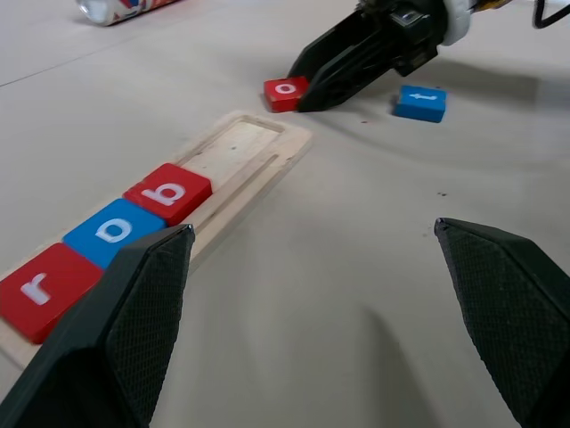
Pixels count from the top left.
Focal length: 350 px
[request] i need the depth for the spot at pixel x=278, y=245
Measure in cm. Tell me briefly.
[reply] Roughly 15.1 cm.
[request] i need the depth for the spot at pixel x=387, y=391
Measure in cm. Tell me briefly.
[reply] Roughly 10.7 cm.
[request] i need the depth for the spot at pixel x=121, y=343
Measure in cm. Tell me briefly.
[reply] Roughly 6.1 cm.
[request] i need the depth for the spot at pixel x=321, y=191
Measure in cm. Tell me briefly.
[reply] Roughly 17.7 cm.
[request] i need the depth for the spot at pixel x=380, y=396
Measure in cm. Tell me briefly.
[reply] Roughly 10.6 cm.
